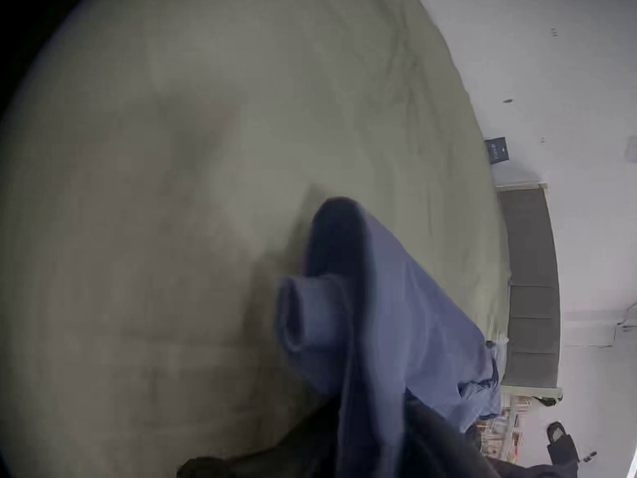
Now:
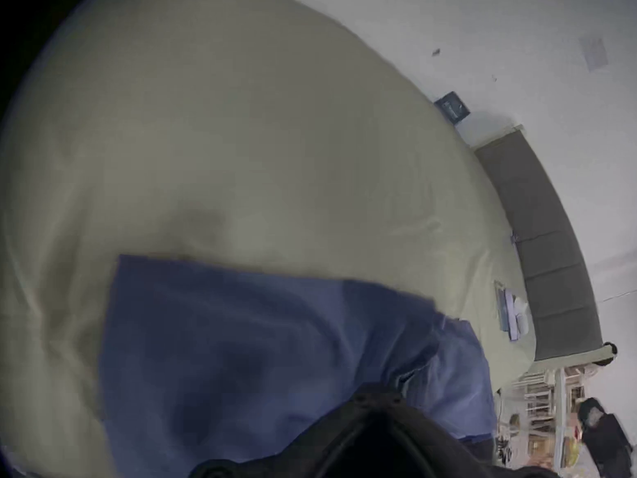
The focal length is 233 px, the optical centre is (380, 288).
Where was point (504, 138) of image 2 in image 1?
[526, 190]
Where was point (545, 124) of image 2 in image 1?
[565, 189]
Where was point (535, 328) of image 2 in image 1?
[507, 358]
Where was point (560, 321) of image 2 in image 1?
[529, 358]
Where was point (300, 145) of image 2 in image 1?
[457, 217]
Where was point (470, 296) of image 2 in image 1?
[485, 330]
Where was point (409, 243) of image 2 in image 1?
[476, 294]
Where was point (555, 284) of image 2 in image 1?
[533, 328]
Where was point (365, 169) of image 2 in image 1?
[470, 236]
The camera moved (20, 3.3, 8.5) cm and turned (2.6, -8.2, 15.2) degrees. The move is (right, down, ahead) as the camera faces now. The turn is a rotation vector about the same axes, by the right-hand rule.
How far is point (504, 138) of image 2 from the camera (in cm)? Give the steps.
In image 1: (526, 190)
Lens distortion: too large to triangulate
Depth by eye ≈ 95.4 cm
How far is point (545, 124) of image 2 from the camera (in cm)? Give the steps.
In image 1: (565, 189)
Lens distortion: too large to triangulate
Depth by eye ≈ 90.2 cm
